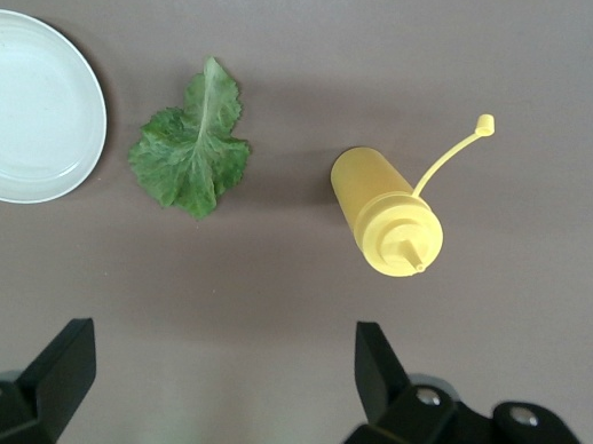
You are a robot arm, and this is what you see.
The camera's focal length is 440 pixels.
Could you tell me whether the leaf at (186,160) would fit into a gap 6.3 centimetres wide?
Nope
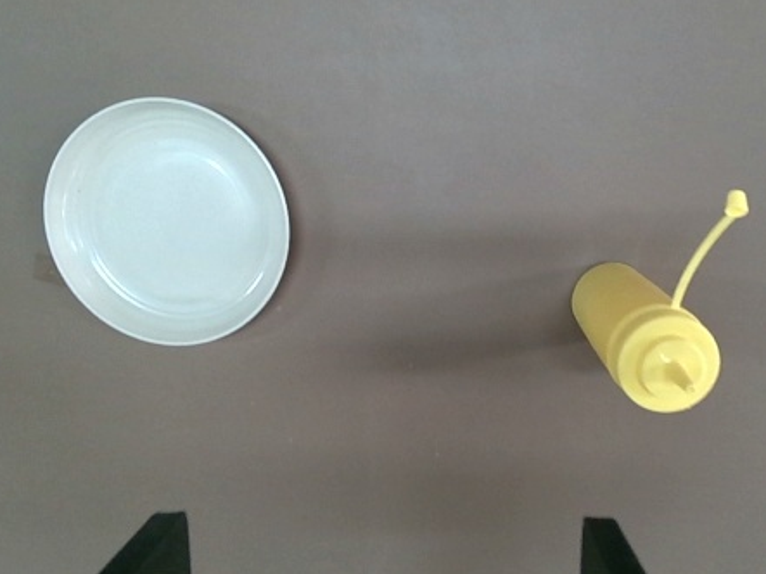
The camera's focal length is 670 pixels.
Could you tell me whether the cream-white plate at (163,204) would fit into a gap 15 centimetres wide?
Nope
